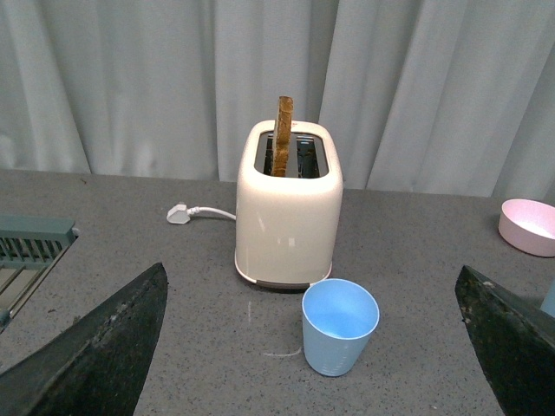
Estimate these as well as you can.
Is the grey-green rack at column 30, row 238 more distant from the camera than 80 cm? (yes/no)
No.
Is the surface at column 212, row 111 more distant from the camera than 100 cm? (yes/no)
No.
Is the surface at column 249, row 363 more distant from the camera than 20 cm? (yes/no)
Yes.
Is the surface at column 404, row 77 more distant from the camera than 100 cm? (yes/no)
No.
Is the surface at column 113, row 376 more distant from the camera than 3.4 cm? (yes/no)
Yes.
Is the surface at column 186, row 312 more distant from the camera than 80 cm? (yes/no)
No.
